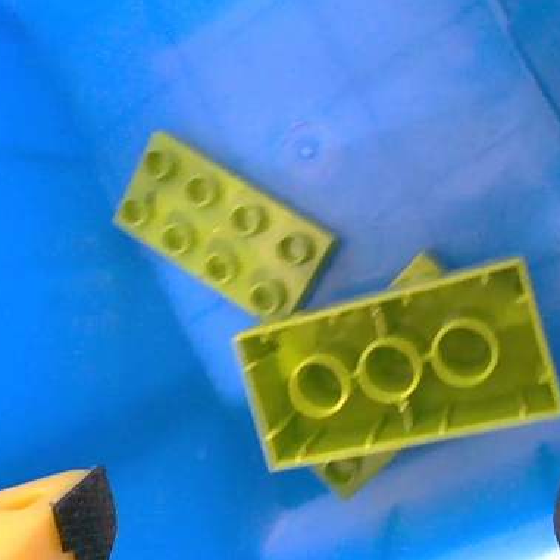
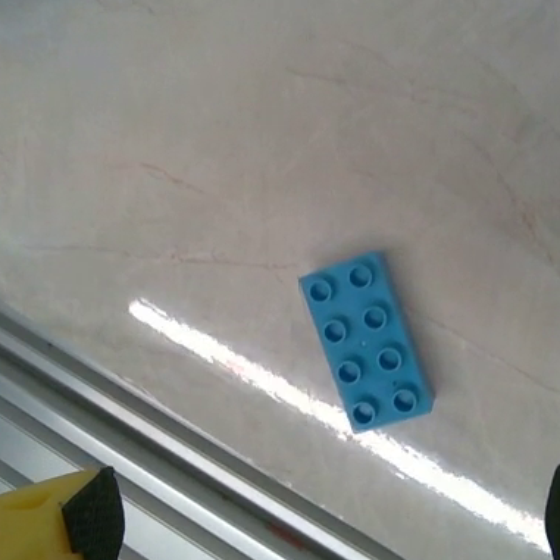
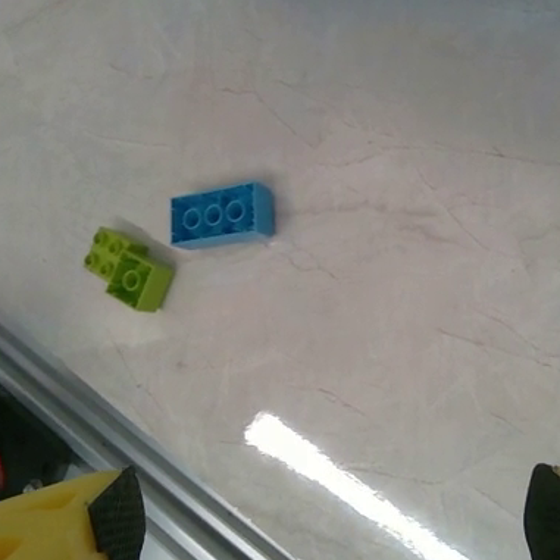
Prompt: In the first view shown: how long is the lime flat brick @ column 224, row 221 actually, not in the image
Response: 6.3cm.

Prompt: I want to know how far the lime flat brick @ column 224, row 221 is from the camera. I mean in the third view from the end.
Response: 16.8cm.

